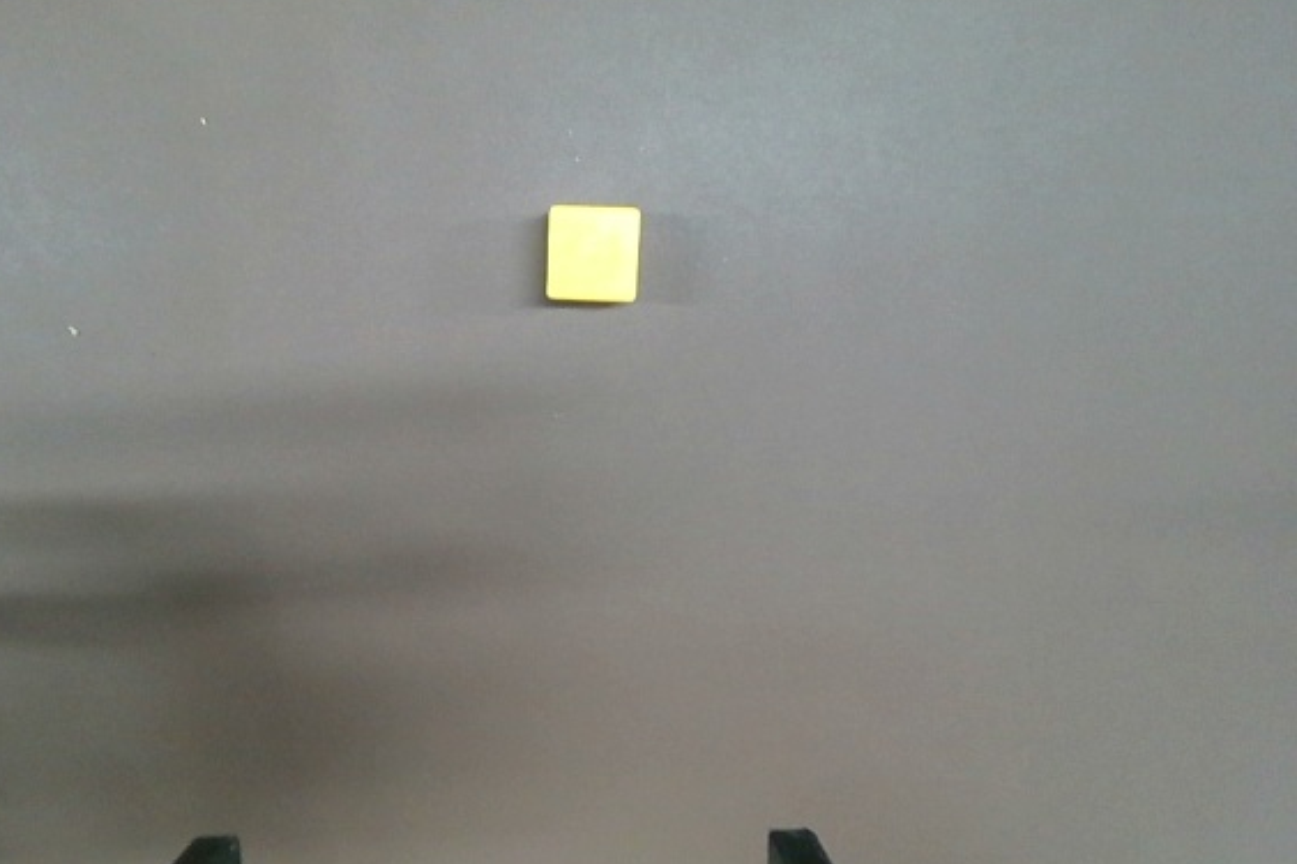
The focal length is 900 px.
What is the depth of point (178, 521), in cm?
57.7
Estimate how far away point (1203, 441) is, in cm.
55.6
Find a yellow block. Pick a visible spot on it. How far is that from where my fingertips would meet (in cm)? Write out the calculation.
Where the fingertips would meet: at (506, 846), depth ~ 16.4 cm
Yellow block: at (593, 240), depth ~ 48.0 cm
Forward = object depth - fingertip depth = 48.0 - 16.4 = 31.6 cm
Right of the fingertips ~ 2.6 cm
Down from the fingertips ~ -21.1 cm
Total distance = sqrt(forward**2 + right**2 + down**2) = sqrt(31.6**2 + 2.6**2 + (-21.1)**2) = 38.1 cm
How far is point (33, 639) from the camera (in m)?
0.601
